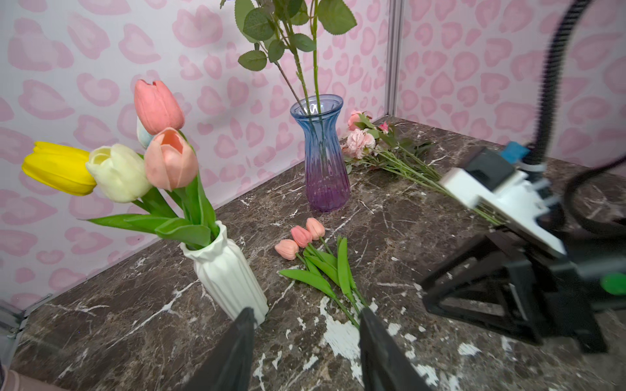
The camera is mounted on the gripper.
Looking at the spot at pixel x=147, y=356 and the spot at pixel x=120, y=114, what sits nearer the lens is the spot at pixel x=147, y=356.
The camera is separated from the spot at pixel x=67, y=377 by 13.6 in.
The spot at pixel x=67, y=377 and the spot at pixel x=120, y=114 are 17.2 in apart.
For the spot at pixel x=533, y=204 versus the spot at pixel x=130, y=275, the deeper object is the spot at pixel x=130, y=275.
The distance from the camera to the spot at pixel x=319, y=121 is 15.3 in.
